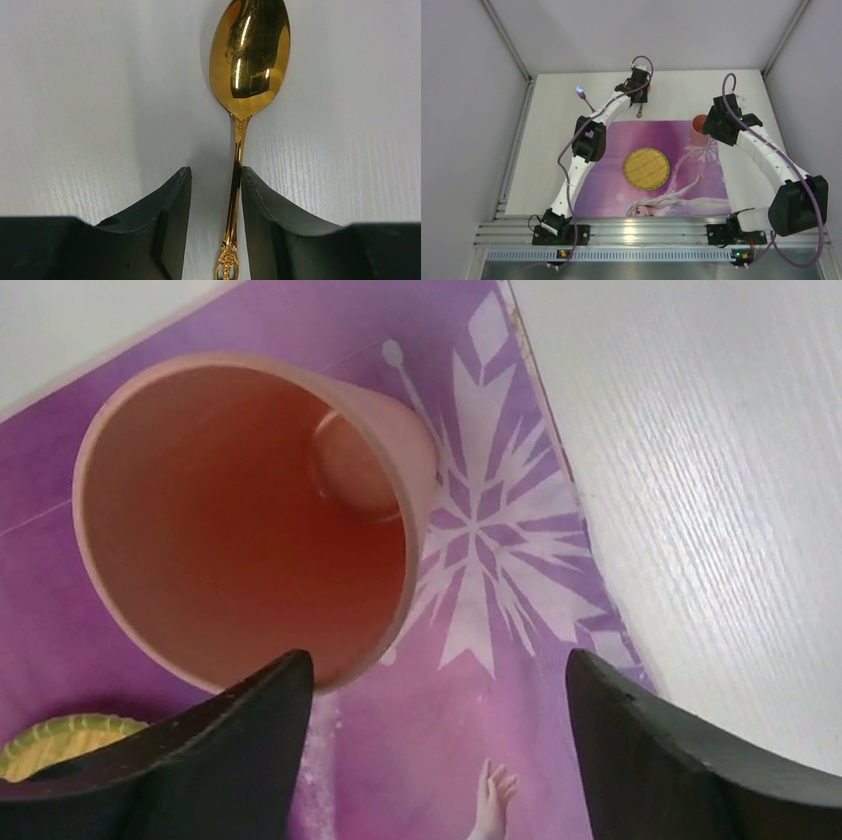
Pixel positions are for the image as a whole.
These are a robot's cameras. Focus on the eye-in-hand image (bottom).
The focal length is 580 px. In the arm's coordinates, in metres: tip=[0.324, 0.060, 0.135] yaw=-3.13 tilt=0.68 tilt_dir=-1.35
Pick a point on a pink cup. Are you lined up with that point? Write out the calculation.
Pink cup: pixel (247, 531)
Going straight down, the gripper lands at: (483, 572)
Gap right in the picture ≈ -0.076 m
Gap up in the picture ≈ 0.025 m
Picture right, in the arm's axes = (cos(yaw), sin(yaw)) = (cos(-3.13), sin(-3.13)) = (-1.000, -0.012)
Picture up, in the arm's axes = (-sin(yaw), cos(yaw)) = (0.012, -1.000)
Move = gap right × picture right + gap up × picture up = -0.076 × (-1.000, -0.012) + 0.025 × (0.012, -1.000) = (0.076, -0.024) m
Target = tip + move = (0.324, 0.060) + (0.076, -0.024) = (0.400, 0.036) m
Length of the move = √(0.076² + (-0.024)²) = 0.080 m
Lined up (within 0.02 m)? 0.080 ≥ 0.02, so no
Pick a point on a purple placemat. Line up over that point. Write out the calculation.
Purple placemat: pixel (468, 739)
Going straight down, the gripper lands at: (483, 572)
Gap right in the picture ≈ -0.006 m
Gap up in the picture ≈ -0.084 m
Picture right, in the arm's axes = (cos(yaw), sin(yaw)) = (cos(-3.13), sin(-3.13)) = (-1.000, -0.012)
Picture up, in the arm's axes = (-sin(yaw), cos(yaw)) = (0.012, -1.000)
Move = gap right × picture right + gap up × picture up = -0.006 × (-1.000, -0.012) + (-0.084) × (0.012, -1.000) = (0.005, 0.084) m
Target = tip + move = (0.324, 0.060) + (0.005, 0.084) = (0.329, 0.144) m
Length of the move = √(0.005² + 0.084²) = 0.084 m
Lined up already (within 0.02 m)? 0.084 ≥ 0.02, so no
